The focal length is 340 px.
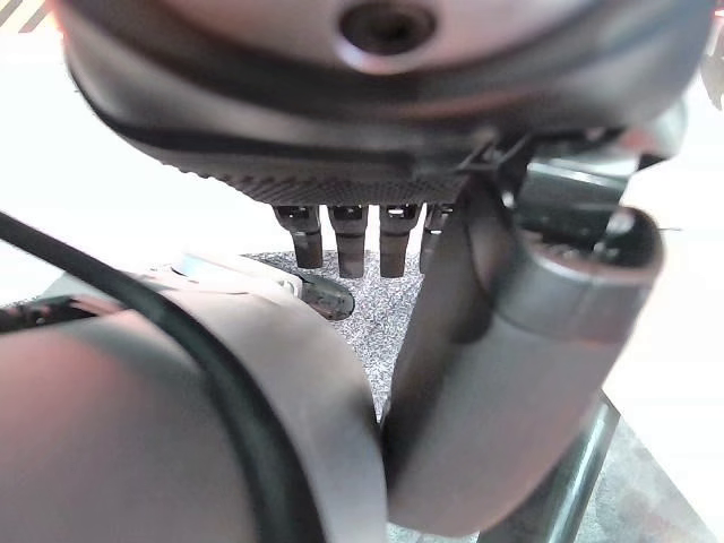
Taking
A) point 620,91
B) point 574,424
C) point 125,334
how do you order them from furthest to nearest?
point 125,334
point 574,424
point 620,91

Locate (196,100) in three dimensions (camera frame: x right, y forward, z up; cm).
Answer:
(-2.7, 5.2, 2.8)

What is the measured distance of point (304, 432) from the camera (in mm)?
91

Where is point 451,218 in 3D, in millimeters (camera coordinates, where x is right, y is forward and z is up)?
(16, 73, 14)

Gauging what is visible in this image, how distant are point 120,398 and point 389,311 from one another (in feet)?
1.750

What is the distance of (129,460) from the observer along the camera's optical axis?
0.074 meters

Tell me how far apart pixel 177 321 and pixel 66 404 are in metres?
0.036

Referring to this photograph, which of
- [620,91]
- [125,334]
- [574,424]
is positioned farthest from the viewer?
[125,334]

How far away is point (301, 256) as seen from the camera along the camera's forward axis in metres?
0.165

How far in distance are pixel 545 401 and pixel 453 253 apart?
33 millimetres

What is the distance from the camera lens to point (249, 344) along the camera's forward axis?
0.359 ft

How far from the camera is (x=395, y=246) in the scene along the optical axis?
0.160m

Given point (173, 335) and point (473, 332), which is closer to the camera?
point (473, 332)

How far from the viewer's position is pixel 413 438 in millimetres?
82

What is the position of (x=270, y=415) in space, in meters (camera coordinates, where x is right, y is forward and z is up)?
(-0.027, 0.088, -0.033)

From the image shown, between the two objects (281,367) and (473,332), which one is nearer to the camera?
(473,332)

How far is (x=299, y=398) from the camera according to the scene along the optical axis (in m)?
0.100

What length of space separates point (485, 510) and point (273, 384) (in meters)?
0.065

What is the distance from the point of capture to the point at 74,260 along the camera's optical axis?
0.099 m

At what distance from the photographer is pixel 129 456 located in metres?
0.075

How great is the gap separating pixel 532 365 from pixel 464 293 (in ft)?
0.058

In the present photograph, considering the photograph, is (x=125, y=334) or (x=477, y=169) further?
(x=125, y=334)
